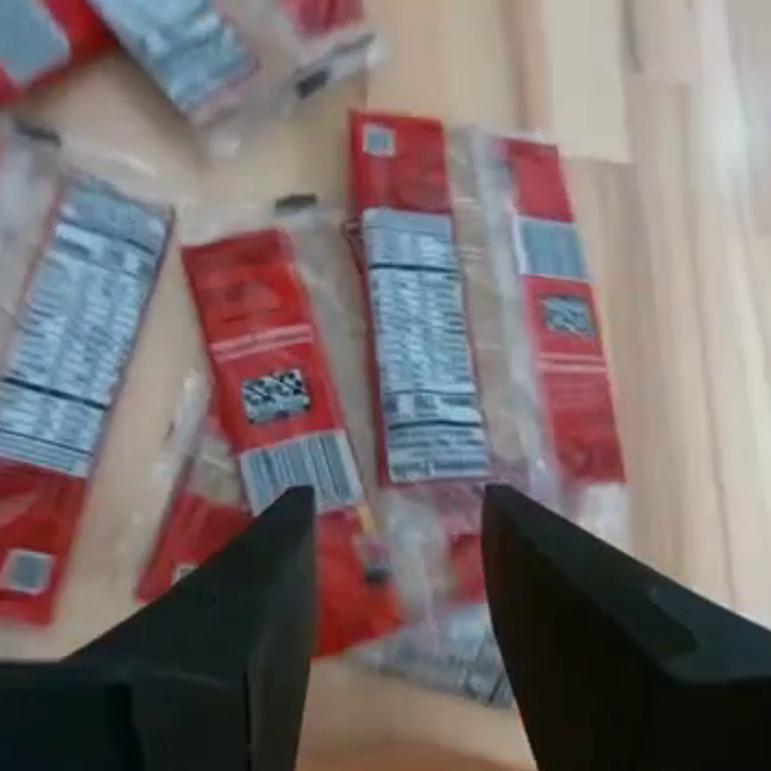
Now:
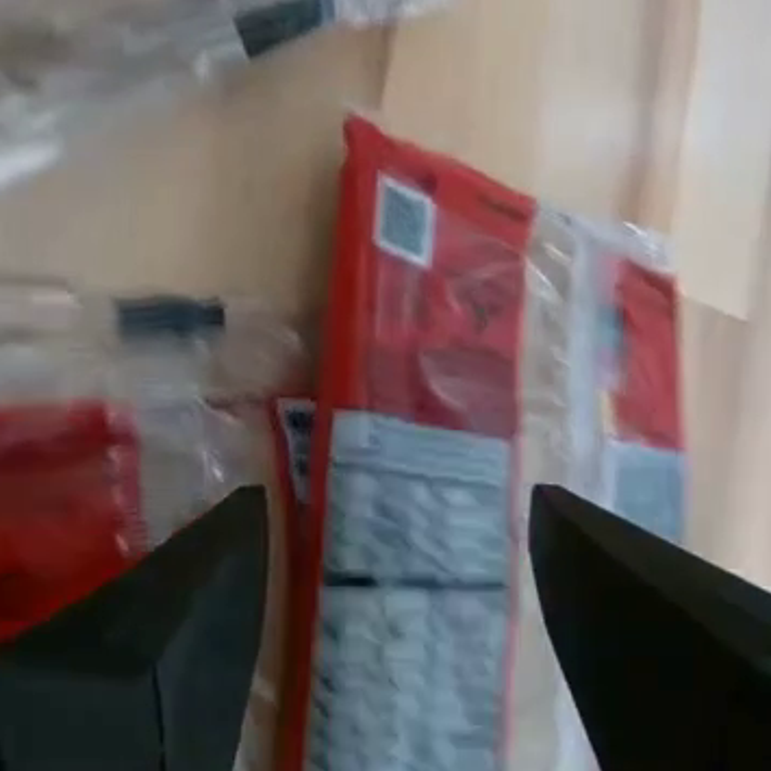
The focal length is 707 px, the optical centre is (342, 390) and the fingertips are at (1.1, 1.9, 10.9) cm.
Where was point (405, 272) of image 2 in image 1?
[382, 159]
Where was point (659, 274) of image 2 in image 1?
[538, 144]
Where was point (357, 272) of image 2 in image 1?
[360, 163]
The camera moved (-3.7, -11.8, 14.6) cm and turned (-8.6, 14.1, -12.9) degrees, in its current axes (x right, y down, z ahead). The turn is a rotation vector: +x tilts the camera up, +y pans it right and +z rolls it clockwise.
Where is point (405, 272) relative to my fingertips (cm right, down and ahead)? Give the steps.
In image 1: (382, 159)
Lens distortion: small
Without the rotation = (382, 159) rotated by (8.6, -14.1, 12.9) degrees = (272, 29)
Shift in y = 29 - 272 = -243 px
Pixels from centre = 29 - 390 = -361 px
Depth = (focal length * move down - pixels from centre * move ahead) / shift = (707 * (-11.8) - (-361) * 14.6) / (-243) = (-8342.6 - (-5270.6)) / (-243) = -3072 / (-243) = 12.6 cm
Right of the camera = (x - centre x) * depth / focal length = (405 - 342) * 12.6 / 707 = 1.1 cm
Down from the camera = (y - centre y) * depth / focal length = (272 - 390) * 12.6 / 707 = -2.1 cm
From the fingertips = (right, down, depth) - fingertips = (1.1, -2.1, 12.6) - (1.1, 1.9, 10.9) = (0.0, -4.0, 1.7) cm
Is that point where the fingertips would close? no
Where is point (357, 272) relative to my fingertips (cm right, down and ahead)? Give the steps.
In image 1: (360, 163)
Lens distortion: small
Without the rotation = (360, 163) rotated by (8.6, -14.1, 12.9) degrees = (248, 25)
Shift in y = 25 - 272 = -247 px
Pixels from centre = 25 - 390 = -365 px
Depth = (focal length * move down - pixels from centre * move ahead) / shift = (707 * (-11.8) - (-365) * 14.6) / (-247) = (-8342.6 - (-5329)) / (-247) = -3013.6 / (-247) = 12.2 cm
Right of the camera = (x - centre x) * depth / focal length = (357 - 342) * 12.2 / 707 = 0.3 cm
Down from the camera = (y - centre y) * depth / focal length = (272 - 390) * 12.2 / 707 = -2.0 cm
From the fingertips = (right, down, depth) - fingertips = (0.3, -2.0, 12.2) - (1.1, 1.9, 10.9) = (-0.8, -3.9, 1.3) cm
Is that point where the fingertips would close? no
